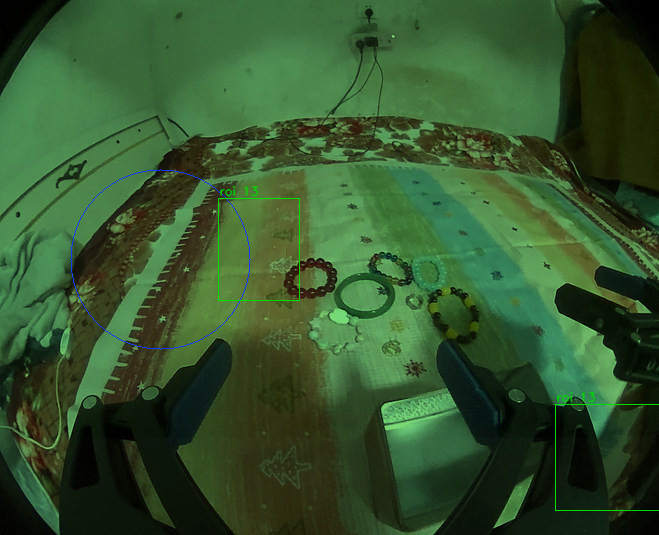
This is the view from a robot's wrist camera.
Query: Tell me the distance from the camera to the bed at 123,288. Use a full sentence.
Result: The camera sees the bed at 123,288 at a depth of 0.317 m.
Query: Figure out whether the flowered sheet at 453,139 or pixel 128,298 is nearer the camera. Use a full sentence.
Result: From the camera's viewpoint, the closer of pixel 128,298 and the flowered sheet at 453,139 is pixel 128,298.
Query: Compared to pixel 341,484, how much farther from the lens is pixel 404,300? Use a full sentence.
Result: Measured from the camera, pixel 404,300 sits behind pixel 341,484 by 0.161 m.
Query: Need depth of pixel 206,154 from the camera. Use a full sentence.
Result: The estimated depth of pixel 206,154 from the camera is 0.779 m.
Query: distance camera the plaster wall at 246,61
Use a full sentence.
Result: Looking through the camera, the plaster wall at 246,61 is about 0.751 m away.
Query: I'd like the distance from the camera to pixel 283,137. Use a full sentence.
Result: In camera coordinates, pixel 283,137 has a depth of 0.866 m.
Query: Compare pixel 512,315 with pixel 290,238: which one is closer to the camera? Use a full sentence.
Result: From the camera's viewpoint, the closer of pixel 512,315 and pixel 290,238 is pixel 512,315.
